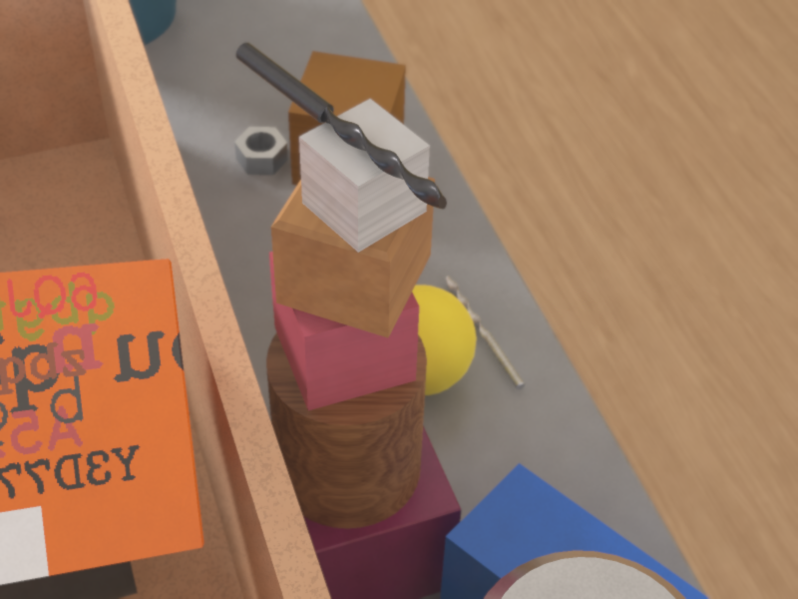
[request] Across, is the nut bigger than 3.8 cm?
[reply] no
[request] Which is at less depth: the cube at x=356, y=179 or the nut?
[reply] the cube
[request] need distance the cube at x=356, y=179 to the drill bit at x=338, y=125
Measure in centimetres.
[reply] about 1.5 cm
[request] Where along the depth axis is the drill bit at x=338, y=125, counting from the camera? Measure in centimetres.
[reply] about 30.2 cm
